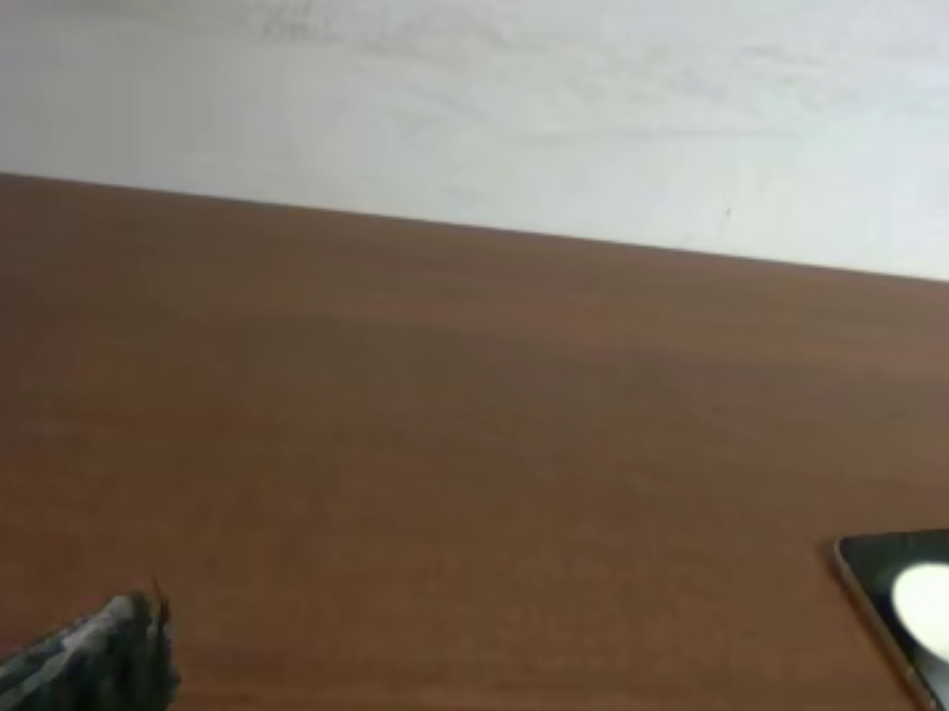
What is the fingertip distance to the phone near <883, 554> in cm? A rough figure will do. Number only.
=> 31
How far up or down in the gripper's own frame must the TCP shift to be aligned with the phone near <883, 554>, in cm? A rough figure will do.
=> down by 17
